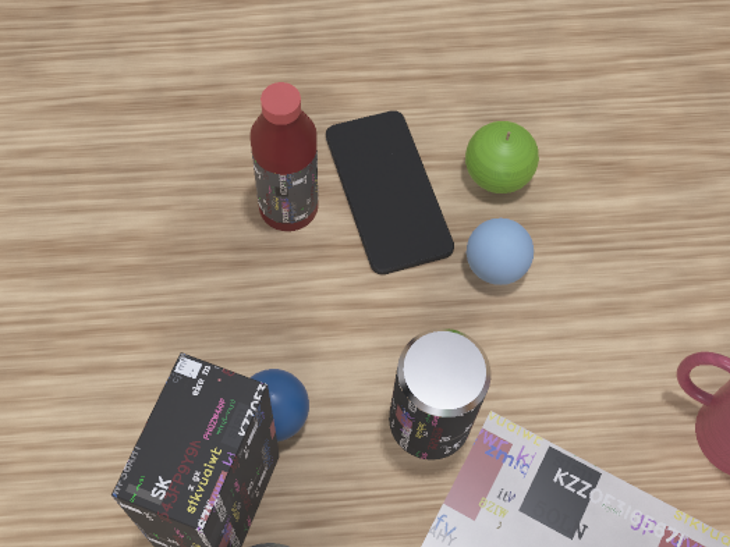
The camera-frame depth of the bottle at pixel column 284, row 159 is 0.785 meters.
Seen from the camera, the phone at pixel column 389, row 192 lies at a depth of 0.902 meters.
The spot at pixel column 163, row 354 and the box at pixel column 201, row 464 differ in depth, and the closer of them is the box at pixel column 201, row 464.
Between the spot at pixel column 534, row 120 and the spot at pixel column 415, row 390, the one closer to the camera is the spot at pixel column 415, row 390.
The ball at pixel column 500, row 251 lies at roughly 0.829 meters from the camera.
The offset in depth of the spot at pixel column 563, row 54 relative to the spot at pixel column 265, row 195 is 0.139 meters.
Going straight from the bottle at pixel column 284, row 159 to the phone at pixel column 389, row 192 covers 0.145 meters.
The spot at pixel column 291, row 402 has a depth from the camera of 0.771 meters.
